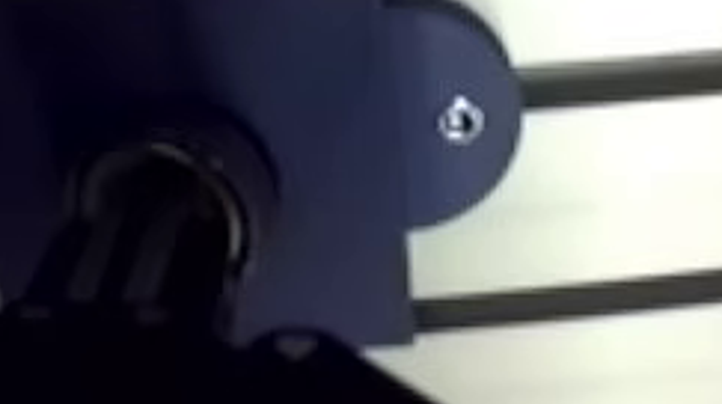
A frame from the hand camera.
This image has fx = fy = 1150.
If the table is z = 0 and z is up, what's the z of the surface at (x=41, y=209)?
27 mm
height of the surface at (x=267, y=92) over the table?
26 mm
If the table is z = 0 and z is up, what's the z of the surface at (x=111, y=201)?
41 mm
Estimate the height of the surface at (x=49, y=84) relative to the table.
26 mm
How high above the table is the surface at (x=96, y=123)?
26 mm
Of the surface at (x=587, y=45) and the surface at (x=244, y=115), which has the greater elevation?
the surface at (x=244, y=115)
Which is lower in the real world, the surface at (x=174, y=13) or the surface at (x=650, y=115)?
the surface at (x=650, y=115)
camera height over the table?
186 mm
